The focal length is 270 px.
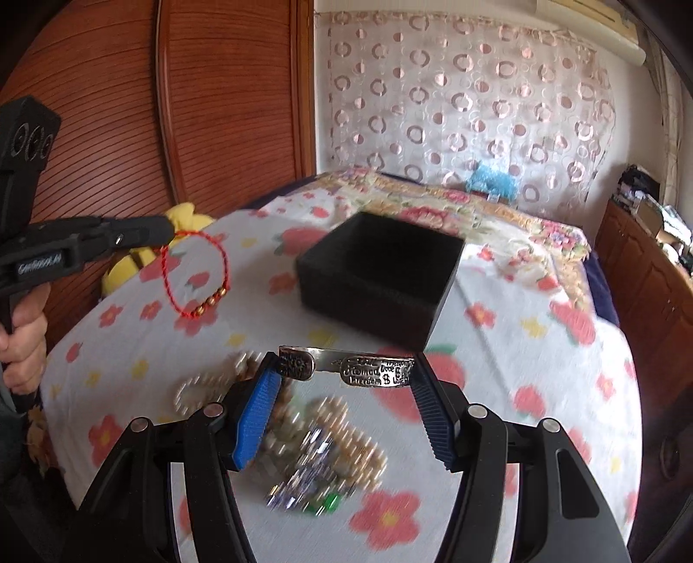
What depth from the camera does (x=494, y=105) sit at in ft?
4.27

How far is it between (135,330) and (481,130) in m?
2.12

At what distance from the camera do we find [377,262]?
1.010 feet

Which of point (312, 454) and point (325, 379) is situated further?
point (325, 379)

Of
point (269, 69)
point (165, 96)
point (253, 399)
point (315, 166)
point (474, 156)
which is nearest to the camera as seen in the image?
point (253, 399)

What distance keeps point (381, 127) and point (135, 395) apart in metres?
2.20

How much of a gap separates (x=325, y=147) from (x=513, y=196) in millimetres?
1600

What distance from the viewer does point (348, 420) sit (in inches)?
6.96

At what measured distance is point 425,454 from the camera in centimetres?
15.3

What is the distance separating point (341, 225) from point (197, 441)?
0.25m

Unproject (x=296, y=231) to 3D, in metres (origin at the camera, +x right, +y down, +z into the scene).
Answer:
(-0.073, -0.090, 0.389)

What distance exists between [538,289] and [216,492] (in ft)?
2.62

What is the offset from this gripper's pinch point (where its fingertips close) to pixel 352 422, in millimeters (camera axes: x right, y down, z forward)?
(4, 57, 47)

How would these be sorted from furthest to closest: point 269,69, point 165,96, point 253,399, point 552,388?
point 269,69, point 165,96, point 552,388, point 253,399

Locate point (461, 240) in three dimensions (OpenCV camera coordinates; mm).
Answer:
(122, -54, 258)

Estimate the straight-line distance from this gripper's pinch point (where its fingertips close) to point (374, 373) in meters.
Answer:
0.02

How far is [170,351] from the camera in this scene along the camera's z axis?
21.9cm

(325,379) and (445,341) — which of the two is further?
(445,341)

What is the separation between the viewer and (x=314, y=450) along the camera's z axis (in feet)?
0.47

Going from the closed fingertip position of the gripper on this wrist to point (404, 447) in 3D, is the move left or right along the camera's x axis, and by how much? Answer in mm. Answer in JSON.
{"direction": "right", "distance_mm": 40}

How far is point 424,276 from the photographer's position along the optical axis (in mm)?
282

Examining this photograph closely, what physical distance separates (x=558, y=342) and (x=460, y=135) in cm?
191.2

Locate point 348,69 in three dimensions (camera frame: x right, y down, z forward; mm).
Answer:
(30, -1771, 1582)

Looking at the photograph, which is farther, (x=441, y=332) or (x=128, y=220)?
(x=441, y=332)

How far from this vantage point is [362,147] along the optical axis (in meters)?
1.99

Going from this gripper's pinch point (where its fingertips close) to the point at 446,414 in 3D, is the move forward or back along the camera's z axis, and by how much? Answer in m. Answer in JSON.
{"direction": "back", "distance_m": 0.057}

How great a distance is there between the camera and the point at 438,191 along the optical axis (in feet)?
4.13
